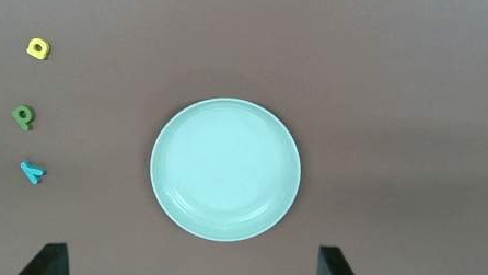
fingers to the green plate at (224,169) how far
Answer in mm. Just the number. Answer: 419
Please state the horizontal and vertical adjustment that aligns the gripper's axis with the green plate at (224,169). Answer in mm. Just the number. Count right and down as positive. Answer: (15, 81)
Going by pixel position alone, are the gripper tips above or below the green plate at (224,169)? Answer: below
